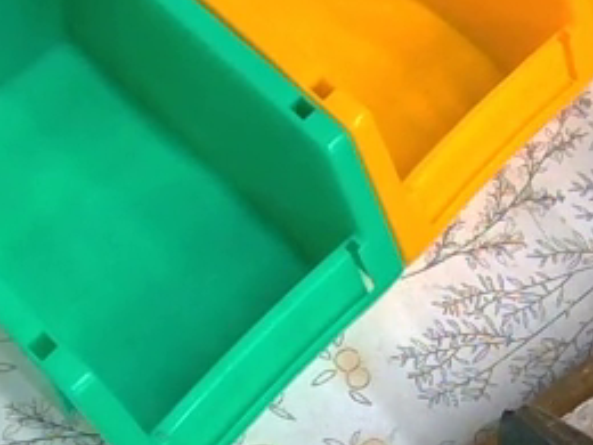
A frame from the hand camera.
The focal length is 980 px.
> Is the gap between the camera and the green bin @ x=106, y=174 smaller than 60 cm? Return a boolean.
true
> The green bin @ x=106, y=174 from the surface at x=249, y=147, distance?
About 6.5 cm.
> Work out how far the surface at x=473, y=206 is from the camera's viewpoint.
That's 40.2 cm.
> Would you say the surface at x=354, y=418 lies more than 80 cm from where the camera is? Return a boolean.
false
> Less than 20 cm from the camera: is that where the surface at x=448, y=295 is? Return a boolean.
false
